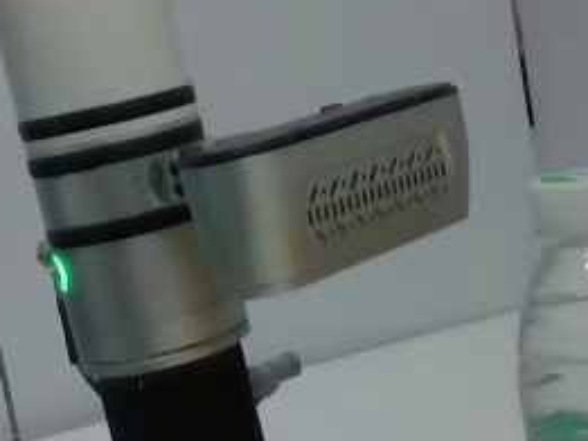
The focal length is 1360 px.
<question>depth of the spot at pixel (x=487, y=259) relative to the spot at pixel (x=284, y=147), how much more</question>
<answer>61.7 cm</answer>
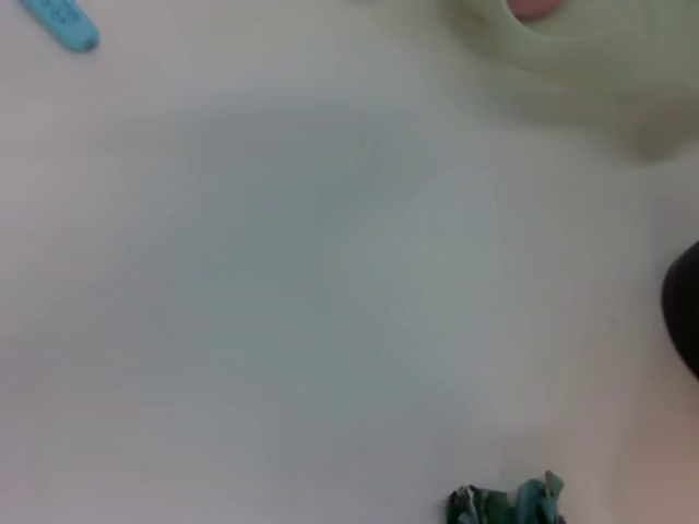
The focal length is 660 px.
<question>depth of the spot at pixel (x=429, y=249) relative to the spot at pixel (x=117, y=488), how much more</question>
<answer>6.3 cm</answer>
